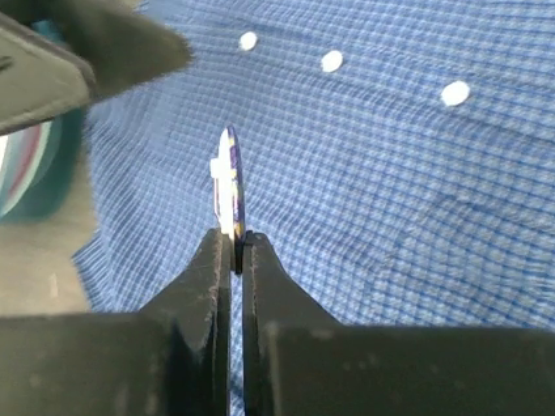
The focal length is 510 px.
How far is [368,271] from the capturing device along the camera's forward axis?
30.5 centimetres

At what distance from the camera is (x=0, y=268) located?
57.7cm

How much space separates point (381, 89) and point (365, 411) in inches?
12.02

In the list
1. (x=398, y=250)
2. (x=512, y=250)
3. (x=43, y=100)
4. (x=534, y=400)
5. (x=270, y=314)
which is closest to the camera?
(x=534, y=400)

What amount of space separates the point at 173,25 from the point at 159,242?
0.642ft

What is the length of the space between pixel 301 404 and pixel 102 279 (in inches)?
17.85

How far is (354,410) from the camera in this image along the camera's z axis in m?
0.032

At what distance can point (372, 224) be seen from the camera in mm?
311

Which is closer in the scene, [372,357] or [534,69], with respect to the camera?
[372,357]

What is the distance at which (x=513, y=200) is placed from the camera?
255 mm

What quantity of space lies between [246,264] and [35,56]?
12.8 centimetres

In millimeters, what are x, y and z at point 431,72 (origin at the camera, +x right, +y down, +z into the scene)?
(90, -80, 302)

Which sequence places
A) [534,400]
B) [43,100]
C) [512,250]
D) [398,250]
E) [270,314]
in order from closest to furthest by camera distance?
[534,400]
[270,314]
[43,100]
[512,250]
[398,250]

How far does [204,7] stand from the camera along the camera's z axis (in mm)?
430

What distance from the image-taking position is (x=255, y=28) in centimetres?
39.1

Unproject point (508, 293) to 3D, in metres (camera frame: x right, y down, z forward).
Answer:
(0.113, 0.042, 0.259)

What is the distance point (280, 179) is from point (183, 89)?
13.6 cm

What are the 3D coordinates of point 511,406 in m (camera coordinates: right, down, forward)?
(0.014, 0.012, 0.032)

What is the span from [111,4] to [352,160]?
0.554 ft

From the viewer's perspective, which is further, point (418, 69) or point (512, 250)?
point (418, 69)

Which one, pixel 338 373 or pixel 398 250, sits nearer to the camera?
pixel 338 373

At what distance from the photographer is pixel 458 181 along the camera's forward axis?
0.281 m

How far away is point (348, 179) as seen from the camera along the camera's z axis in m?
0.326
